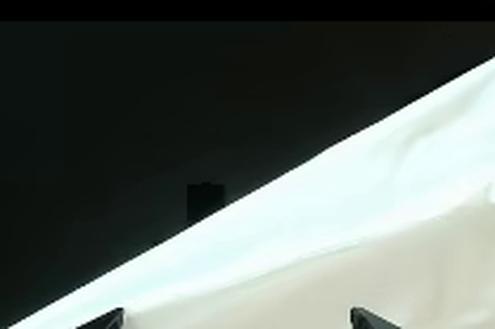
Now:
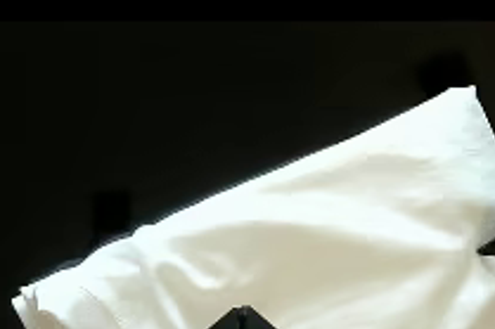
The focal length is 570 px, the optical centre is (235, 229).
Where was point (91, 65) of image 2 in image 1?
out of view
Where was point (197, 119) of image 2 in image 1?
out of view
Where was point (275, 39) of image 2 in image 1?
[45, 109]
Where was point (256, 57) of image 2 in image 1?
[28, 137]
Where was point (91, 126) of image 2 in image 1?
out of view
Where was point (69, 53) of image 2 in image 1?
out of view
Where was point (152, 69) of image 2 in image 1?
out of view
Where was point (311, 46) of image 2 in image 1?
[89, 106]
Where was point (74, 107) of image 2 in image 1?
out of view
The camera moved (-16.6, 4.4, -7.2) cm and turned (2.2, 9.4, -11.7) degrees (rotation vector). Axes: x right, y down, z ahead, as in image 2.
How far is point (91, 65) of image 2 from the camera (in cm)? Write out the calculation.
Match in image 1: out of view, so can't triangulate
Estimated depth ≈ 34.8 cm
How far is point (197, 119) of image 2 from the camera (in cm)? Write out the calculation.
Match in image 1: out of view, so can't triangulate
Estimated depth ≈ 36.1 cm
